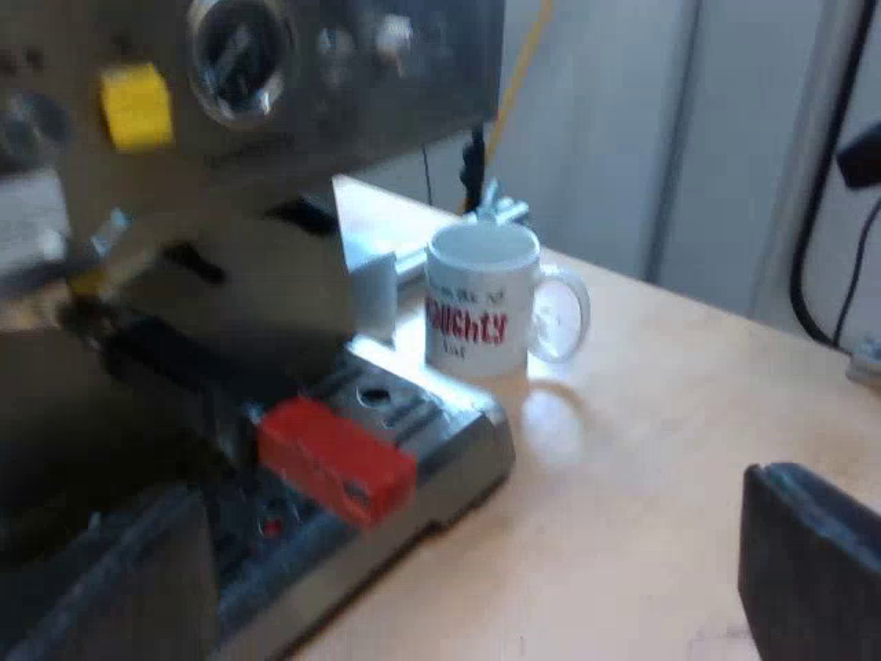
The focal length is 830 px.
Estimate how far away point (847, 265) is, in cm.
137.6
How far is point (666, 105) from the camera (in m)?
1.401
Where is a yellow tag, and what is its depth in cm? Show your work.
Location: (135, 103)
Endpoints: (132, 64), (141, 152)
Size in pixels = √((141 − 132)² + (152 − 64)²) = 88 px
Real size ≈ 2.5 cm
Depth = focal length × real size ÷ size in pixels = 830 × 2.5 ÷ 88 = 23.6 cm
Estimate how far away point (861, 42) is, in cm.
124.7
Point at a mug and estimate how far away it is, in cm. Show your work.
Location: (479, 317)
Endpoints: (427, 300), (588, 300)
Size in pixels = 588 − 427 = 161 px
Real size ≈ 11.4 cm
Depth = focal length × real size ÷ size in pixels = 830 × 11.4 ÷ 161 = 58.8 cm
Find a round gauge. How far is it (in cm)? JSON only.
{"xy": [242, 57], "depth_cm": 27.7}
